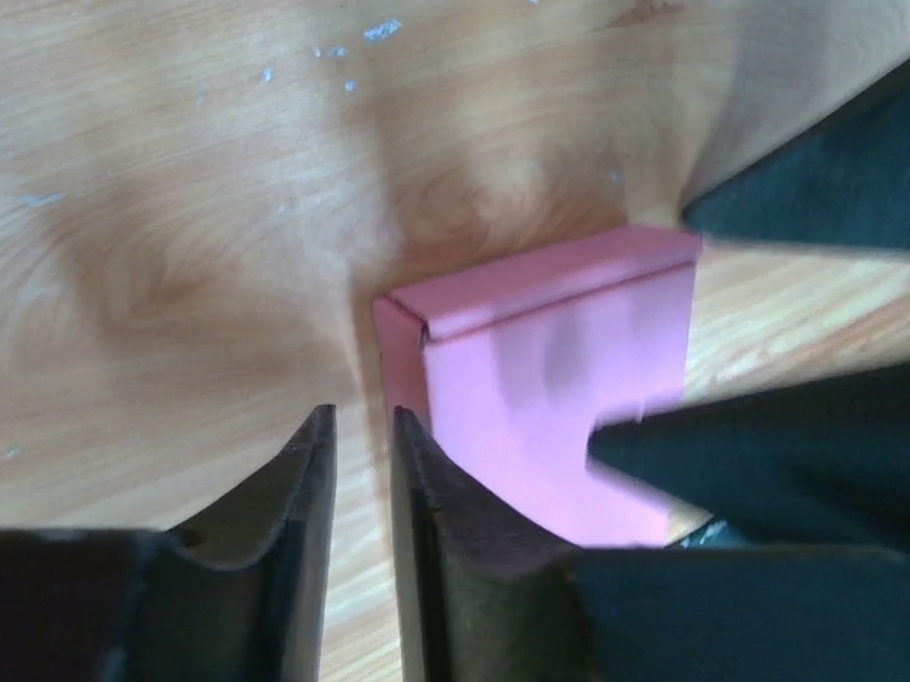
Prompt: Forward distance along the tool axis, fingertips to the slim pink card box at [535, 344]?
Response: 0.014m

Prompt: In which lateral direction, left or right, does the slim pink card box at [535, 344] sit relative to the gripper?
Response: right

